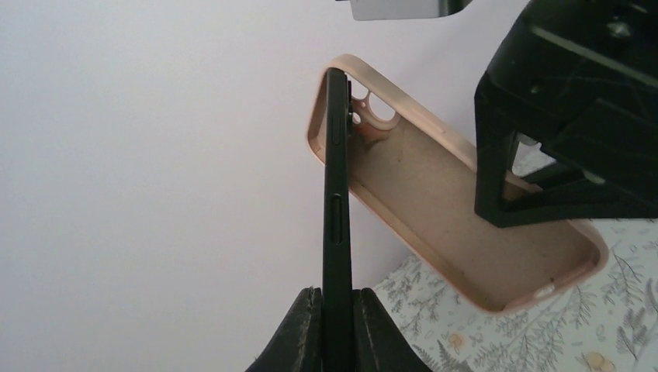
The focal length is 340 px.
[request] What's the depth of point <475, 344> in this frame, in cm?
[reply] 29.3 cm
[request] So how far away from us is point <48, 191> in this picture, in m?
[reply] 0.351 m
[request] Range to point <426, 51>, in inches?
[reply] 14.8 in
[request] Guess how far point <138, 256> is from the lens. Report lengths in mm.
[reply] 387 mm
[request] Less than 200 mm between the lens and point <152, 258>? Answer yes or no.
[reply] no
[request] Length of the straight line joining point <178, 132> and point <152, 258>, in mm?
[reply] 154 mm
